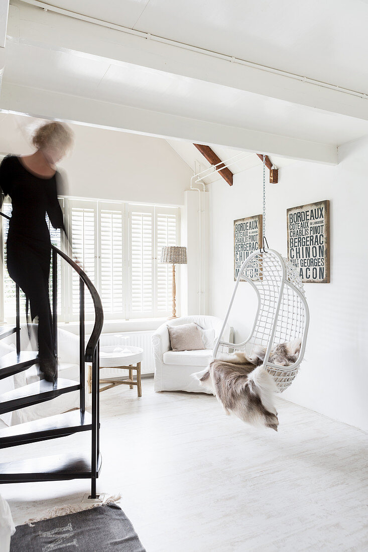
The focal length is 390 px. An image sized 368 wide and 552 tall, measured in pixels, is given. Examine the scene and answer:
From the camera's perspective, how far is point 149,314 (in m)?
5.37

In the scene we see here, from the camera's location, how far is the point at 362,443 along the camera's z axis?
3.06 m

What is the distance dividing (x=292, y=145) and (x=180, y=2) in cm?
185

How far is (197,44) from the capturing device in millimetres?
2125

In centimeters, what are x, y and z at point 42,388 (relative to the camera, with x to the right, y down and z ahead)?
(-75, 59, 204)

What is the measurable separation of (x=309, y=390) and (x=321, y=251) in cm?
139

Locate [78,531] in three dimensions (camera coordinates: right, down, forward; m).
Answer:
(-0.55, 1.33, 2.00)

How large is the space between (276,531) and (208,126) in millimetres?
2693

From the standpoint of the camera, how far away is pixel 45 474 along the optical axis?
2.23 m

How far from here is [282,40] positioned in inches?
81.8

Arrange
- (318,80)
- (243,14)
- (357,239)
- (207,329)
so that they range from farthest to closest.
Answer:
(207,329) > (357,239) > (318,80) > (243,14)

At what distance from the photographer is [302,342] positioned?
117 inches

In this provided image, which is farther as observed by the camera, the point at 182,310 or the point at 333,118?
the point at 182,310

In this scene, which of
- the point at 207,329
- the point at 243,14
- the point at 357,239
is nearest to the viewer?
the point at 243,14

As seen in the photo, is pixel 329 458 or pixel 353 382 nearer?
pixel 329 458

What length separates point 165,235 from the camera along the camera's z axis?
5461mm

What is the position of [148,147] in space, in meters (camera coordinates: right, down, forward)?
(-0.48, -1.72, 5.16)

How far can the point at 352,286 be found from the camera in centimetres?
341

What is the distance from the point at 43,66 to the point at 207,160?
2.98 meters

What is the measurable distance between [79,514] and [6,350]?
1.00m

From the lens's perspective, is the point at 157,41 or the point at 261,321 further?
the point at 261,321

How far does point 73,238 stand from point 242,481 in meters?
1.88

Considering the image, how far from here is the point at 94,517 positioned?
2.12 metres
